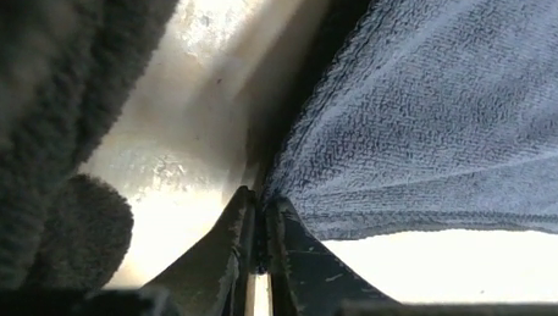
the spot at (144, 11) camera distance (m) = 0.100
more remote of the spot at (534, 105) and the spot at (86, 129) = spot at (534, 105)
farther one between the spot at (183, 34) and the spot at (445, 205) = spot at (445, 205)
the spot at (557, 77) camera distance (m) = 0.181
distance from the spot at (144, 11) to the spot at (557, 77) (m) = 0.146
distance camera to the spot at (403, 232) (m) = 0.208
